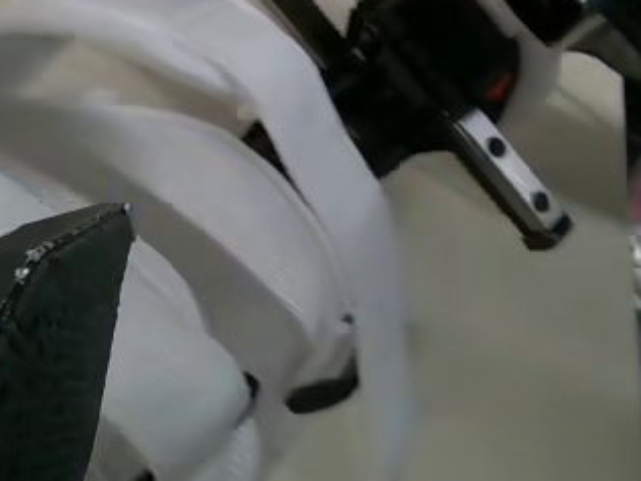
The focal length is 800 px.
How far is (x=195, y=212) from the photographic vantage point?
0.166 m

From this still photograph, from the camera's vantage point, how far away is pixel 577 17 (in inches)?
7.15

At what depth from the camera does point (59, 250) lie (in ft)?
0.265

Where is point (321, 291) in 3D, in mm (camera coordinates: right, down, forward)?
(0, 10, 166)

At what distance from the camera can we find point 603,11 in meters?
0.180

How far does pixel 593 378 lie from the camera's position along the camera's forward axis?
10.78 inches

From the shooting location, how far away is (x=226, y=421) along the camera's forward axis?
0.129 m

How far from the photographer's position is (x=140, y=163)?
0.170 metres

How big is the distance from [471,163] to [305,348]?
8.1cm

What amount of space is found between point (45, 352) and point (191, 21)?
8.6 cm

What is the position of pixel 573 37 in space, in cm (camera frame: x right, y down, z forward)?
(6.3, -5.1, 19.4)

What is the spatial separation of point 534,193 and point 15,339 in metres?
0.175

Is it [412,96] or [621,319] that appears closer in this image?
[412,96]

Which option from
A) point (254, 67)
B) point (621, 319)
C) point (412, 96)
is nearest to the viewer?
point (254, 67)

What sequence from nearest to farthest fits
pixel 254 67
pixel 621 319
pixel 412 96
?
pixel 254 67 < pixel 412 96 < pixel 621 319

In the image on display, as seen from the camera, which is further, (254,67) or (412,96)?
(412,96)

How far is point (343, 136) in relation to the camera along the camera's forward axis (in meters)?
0.163

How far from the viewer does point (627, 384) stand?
0.281 metres

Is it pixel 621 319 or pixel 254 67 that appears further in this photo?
pixel 621 319

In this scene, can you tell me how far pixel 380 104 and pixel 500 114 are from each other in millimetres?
37

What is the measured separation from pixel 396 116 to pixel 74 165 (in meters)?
0.089

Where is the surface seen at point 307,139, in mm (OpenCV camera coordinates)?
(-2, -20, 155)
